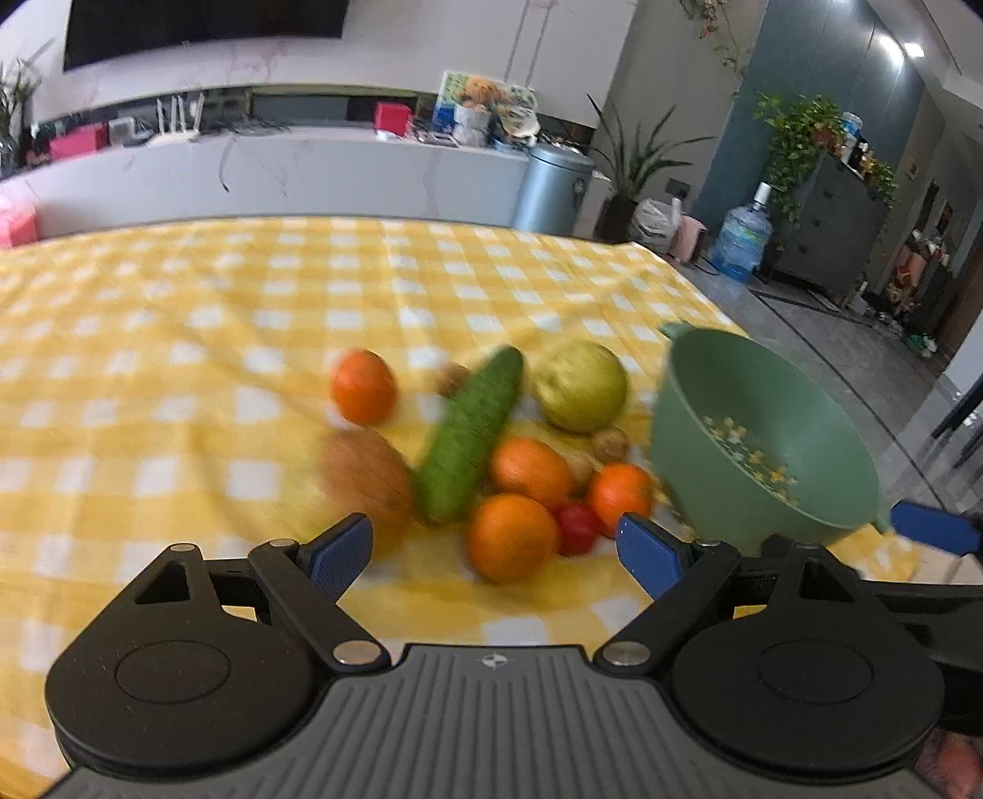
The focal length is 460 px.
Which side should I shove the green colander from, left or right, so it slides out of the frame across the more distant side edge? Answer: right
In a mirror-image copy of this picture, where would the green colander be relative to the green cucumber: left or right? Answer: left
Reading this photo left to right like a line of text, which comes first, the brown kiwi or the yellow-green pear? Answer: the brown kiwi
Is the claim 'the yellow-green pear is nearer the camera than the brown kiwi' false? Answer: yes
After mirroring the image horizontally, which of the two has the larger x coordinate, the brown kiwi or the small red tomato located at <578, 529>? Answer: the brown kiwi
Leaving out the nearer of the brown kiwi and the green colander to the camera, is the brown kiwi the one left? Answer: no
